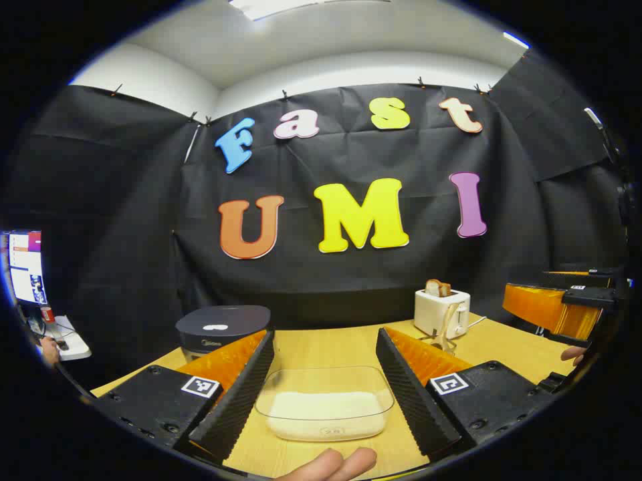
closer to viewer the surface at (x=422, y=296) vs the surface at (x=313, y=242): The surface at (x=422, y=296).
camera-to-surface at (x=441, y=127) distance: 65.3cm.
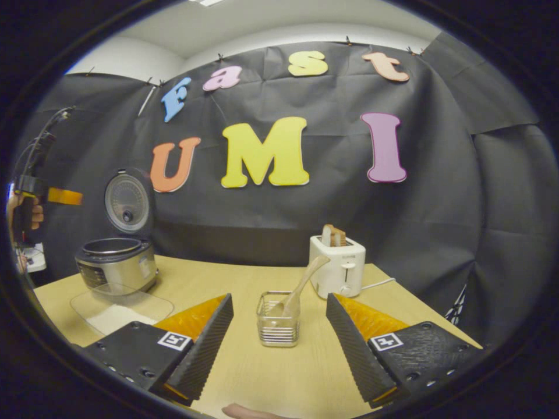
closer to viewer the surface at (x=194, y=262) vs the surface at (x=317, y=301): The surface at (x=317, y=301).
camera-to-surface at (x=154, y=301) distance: 38.2cm.
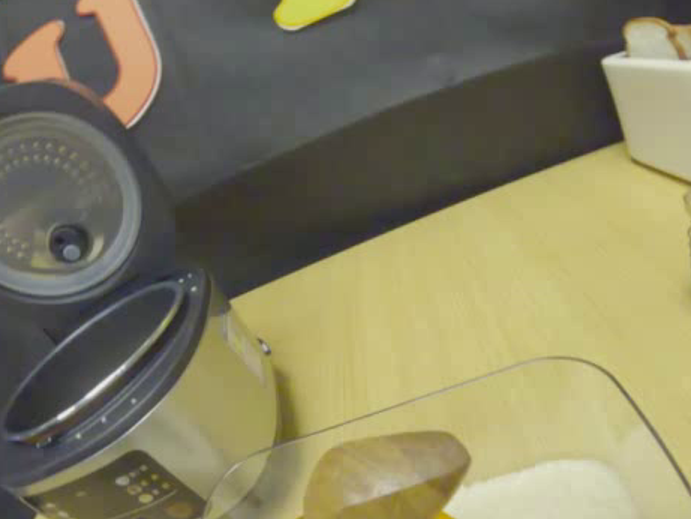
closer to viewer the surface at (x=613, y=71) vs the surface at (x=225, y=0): The surface at (x=613, y=71).
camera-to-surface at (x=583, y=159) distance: 66.8cm.
